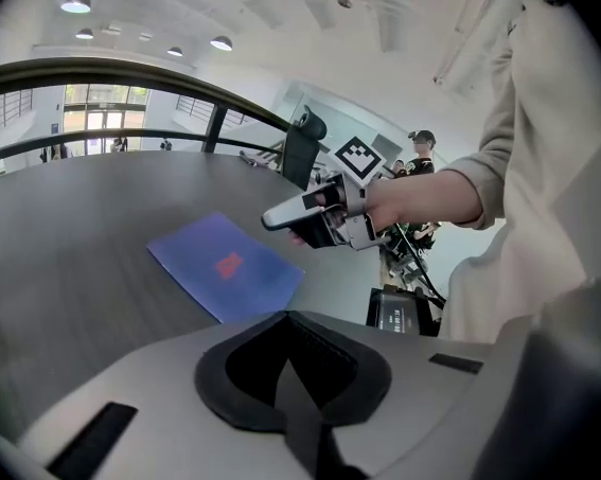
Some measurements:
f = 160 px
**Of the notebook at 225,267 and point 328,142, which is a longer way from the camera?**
point 328,142

